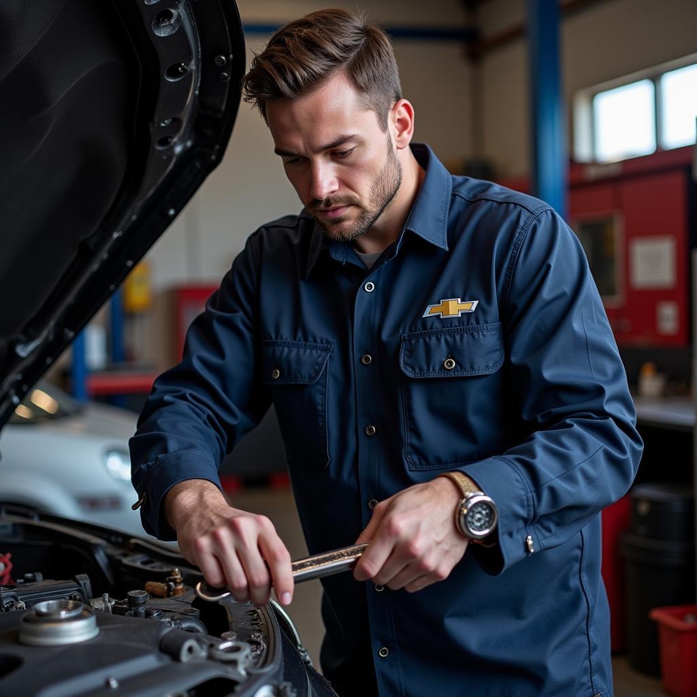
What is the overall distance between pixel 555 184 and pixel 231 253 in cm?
711

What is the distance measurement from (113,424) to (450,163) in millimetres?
6971

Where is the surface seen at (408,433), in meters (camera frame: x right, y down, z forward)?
(0.09, 0.13, 1.40)

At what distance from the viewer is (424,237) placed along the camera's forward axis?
1.45m

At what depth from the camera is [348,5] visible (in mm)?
8836

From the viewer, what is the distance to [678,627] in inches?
126

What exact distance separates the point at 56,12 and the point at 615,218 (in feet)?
18.3

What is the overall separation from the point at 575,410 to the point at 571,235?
30 centimetres

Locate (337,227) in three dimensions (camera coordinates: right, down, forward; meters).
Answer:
(-0.02, -0.19, 1.43)

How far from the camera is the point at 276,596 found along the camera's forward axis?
1136 mm

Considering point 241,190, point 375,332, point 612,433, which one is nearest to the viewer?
point 612,433

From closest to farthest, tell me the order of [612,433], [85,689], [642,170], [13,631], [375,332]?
[85,689] → [13,631] → [612,433] → [375,332] → [642,170]

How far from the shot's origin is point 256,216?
1038 cm

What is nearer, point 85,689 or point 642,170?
point 85,689

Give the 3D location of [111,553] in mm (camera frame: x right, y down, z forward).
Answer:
(-418, 363, 1619)

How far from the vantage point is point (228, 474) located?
21.4 ft

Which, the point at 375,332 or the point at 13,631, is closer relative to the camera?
the point at 13,631

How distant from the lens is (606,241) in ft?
21.4

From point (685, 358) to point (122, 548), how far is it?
4.55 metres

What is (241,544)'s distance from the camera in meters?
1.13

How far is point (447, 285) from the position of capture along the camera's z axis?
143 centimetres

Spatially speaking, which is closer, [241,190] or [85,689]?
[85,689]

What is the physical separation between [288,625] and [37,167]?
2.65 ft
